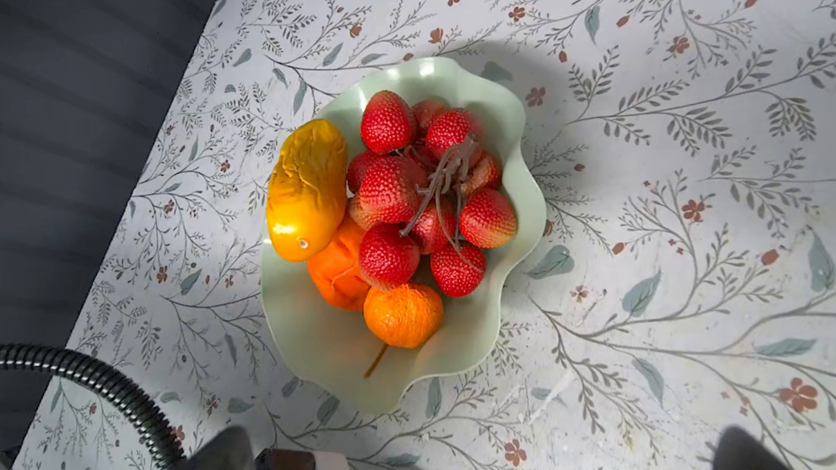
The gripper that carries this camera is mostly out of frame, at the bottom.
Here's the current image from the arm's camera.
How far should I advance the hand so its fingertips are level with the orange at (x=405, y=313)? The orange at (x=405, y=313) is 17.4 centimetres ahead.
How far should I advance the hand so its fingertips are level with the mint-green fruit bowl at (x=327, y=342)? The mint-green fruit bowl is 18.8 centimetres ahead.
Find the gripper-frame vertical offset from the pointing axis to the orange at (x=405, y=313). In the gripper's own frame, the vertical correction needed to align with the orange at (x=405, y=313) is 11.4 centimetres down.
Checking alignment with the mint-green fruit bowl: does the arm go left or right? Left, as far as I can tell.
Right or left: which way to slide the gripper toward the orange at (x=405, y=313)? Left, that's it.
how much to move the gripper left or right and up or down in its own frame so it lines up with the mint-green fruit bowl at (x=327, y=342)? Shift 11.0 centimetres to the left and 15.1 centimetres down.
